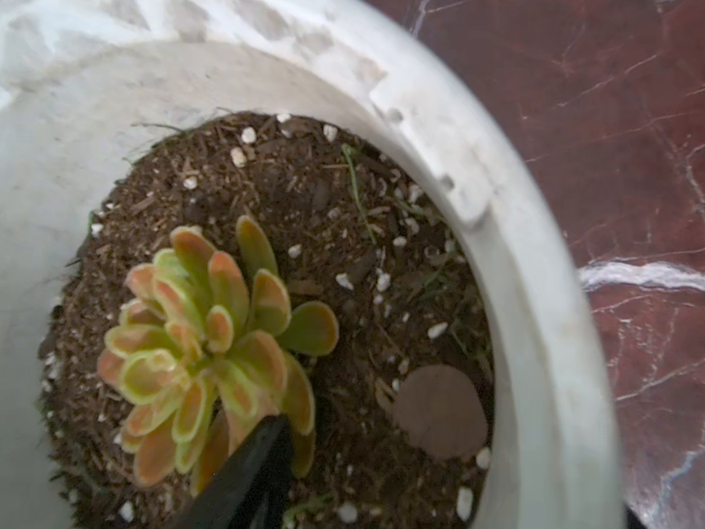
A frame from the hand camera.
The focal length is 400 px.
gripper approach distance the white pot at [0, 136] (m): 0.036
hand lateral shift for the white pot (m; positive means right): -0.104
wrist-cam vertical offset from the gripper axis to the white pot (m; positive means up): 0.058
